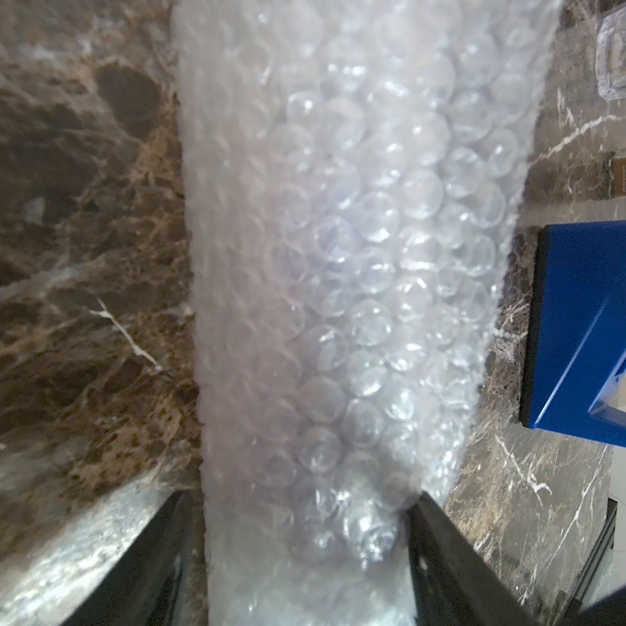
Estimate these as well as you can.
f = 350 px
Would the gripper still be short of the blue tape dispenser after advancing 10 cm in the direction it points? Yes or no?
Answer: yes
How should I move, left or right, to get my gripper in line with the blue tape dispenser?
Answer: right
